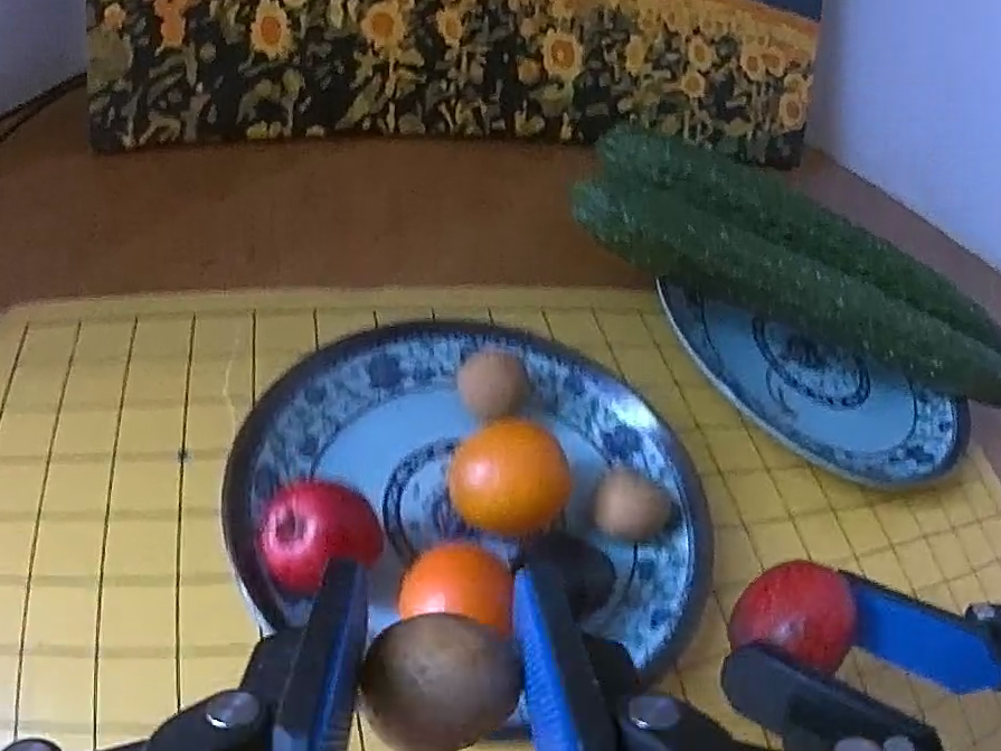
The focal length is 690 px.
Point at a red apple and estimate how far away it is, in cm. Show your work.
Pixel: (314, 531)
Opposite edges: (262, 560), (369, 503)
Apparent size = sqrt((369 - 262)**2 + (560 - 503)**2) = 121 px
True size ~ 3.1 cm
Distance from the camera = focal length * true size / apparent size = 690 * 3.1 / 121 = 17.7 cm
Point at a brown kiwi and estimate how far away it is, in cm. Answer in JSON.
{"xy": [441, 690], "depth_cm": 10.2}
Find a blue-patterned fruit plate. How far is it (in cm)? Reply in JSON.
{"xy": [340, 387], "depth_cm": 22.9}
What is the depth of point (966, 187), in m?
0.426
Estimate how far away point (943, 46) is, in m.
0.378
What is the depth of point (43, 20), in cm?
32.9
